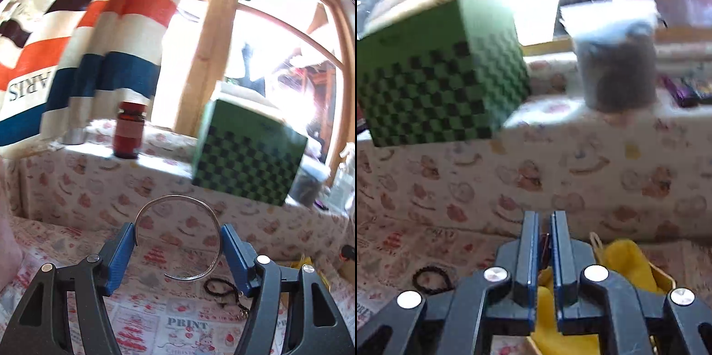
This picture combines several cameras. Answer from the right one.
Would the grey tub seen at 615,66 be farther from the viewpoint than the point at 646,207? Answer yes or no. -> no
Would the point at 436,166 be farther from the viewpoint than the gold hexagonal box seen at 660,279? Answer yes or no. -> yes
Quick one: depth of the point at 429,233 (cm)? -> 38 cm
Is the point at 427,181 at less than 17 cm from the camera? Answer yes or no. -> no
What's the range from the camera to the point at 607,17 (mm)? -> 209 mm
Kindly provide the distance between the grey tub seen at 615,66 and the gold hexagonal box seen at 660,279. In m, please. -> 0.19 m
